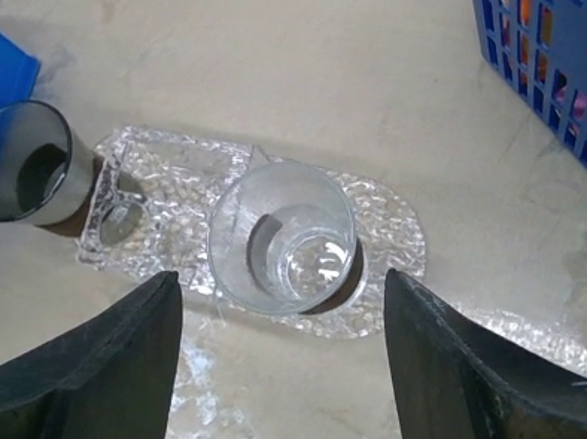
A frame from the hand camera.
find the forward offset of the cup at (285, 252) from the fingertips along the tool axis About 163 millimeters
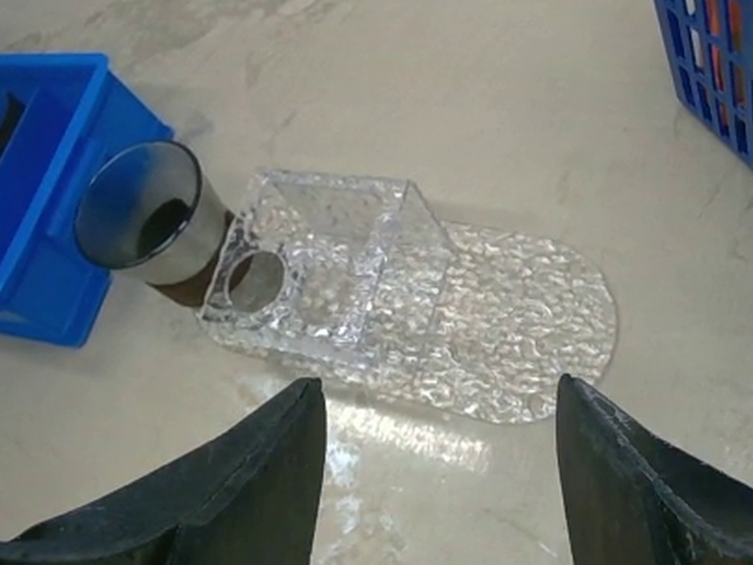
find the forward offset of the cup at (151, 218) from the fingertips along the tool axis About 248 millimeters
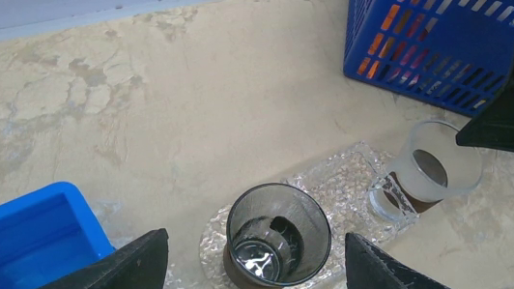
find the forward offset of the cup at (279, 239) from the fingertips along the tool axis About 113 millimeters
